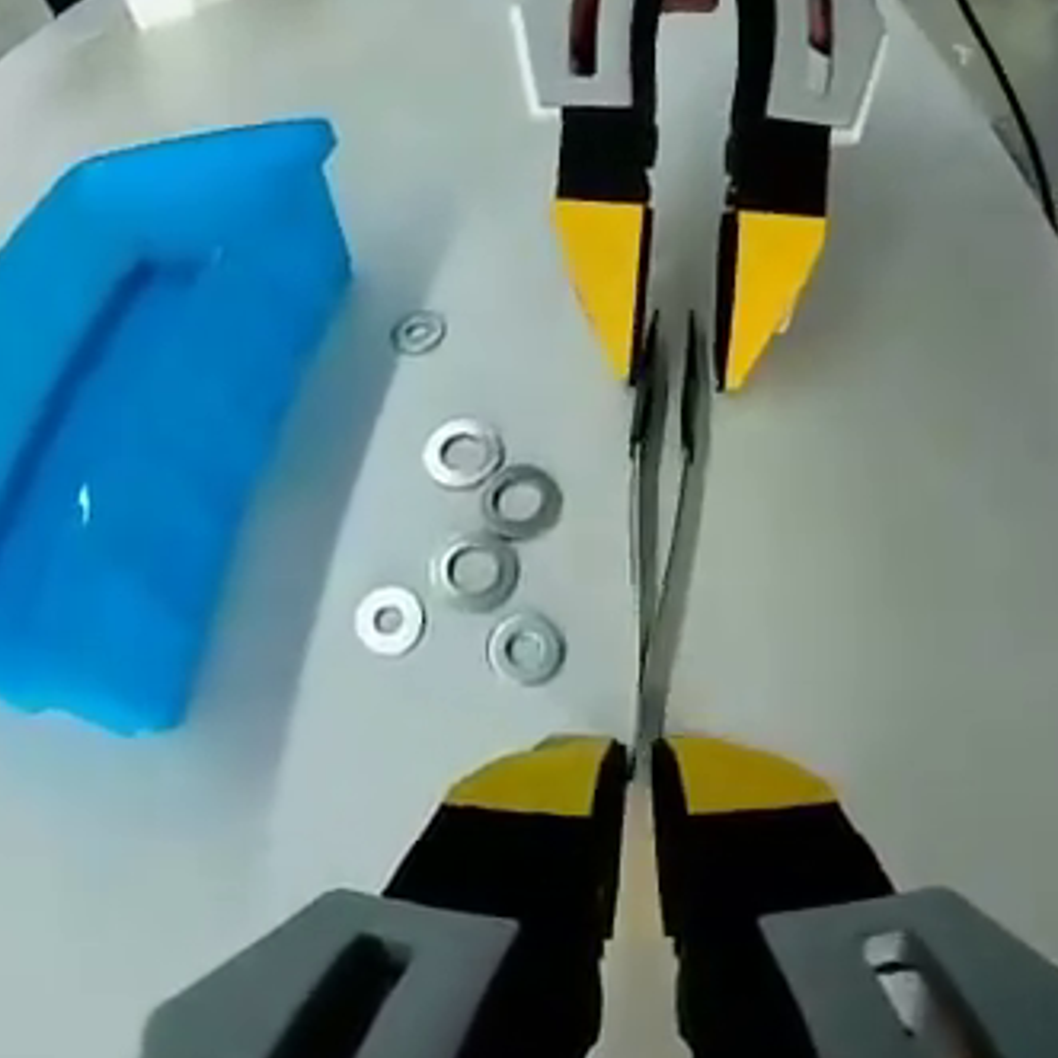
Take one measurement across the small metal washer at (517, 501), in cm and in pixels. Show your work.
Actual size ≈ 1.9 cm
Opposite edges: (481, 501), (560, 501)
Size in pixels = 560 − 481 = 79 px
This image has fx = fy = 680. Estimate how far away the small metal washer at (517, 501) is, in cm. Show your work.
Depth = focal length × actual size ÷ size in pixels = 680 × 1.9 ÷ 79 = 16.4 cm
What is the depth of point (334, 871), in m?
0.10
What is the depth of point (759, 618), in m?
0.14
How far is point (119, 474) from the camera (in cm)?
10.0
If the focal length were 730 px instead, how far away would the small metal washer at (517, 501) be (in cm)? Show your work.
Depth = focal length × actual size ÷ size in pixels = 730 × 1.9 ÷ 79 = 17.6 cm
